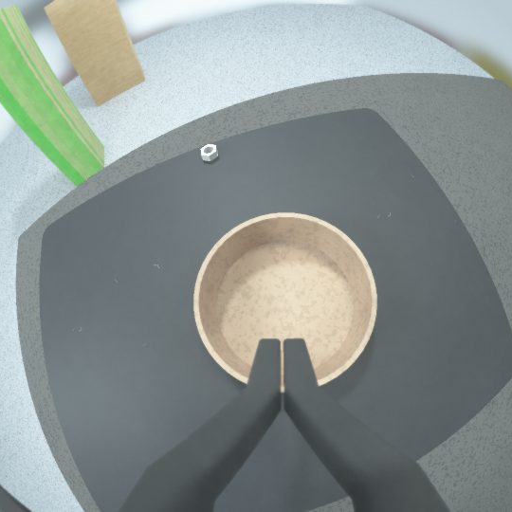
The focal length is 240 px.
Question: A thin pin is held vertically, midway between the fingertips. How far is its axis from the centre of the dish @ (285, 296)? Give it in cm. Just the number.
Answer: 3.1

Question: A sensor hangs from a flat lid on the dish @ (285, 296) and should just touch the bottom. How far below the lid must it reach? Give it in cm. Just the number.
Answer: 3.2

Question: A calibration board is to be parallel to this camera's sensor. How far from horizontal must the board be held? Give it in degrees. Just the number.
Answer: 22

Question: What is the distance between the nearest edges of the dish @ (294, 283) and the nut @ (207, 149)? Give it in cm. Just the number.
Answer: 10.4

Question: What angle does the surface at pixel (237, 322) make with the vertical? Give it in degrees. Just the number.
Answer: 90

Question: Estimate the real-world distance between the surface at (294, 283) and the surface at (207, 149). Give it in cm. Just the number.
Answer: 16.2

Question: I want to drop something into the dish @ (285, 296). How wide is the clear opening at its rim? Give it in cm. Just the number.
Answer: 10.6

